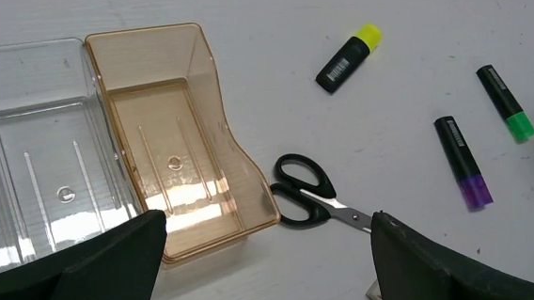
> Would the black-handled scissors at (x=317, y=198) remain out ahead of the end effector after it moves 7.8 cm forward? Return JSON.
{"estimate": true}
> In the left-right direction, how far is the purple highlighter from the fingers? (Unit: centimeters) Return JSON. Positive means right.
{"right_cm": 20.1}
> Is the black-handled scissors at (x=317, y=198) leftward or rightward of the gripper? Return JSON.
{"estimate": "right"}
